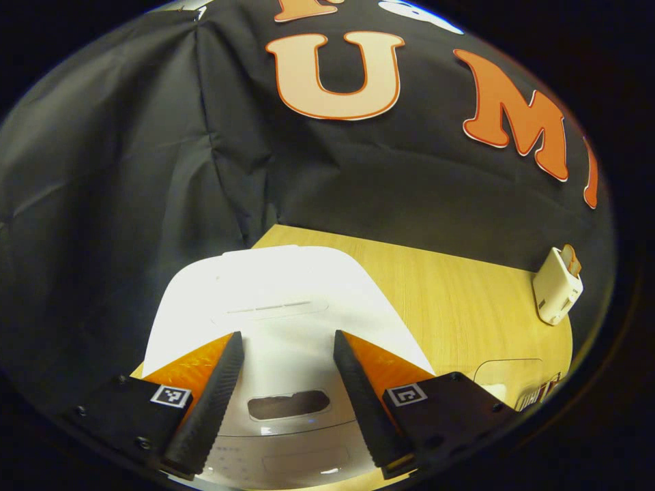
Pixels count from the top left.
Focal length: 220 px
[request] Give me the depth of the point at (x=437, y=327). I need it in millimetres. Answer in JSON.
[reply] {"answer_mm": 410}
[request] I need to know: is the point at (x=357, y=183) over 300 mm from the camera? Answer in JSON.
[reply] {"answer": true}
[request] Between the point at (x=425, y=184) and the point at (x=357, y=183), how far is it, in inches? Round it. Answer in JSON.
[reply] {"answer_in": 6}
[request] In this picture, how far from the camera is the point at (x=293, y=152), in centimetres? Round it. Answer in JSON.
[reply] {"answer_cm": 50}
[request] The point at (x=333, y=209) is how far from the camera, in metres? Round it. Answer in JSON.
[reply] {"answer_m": 0.56}
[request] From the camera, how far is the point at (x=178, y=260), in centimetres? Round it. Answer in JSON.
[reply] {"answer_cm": 54}
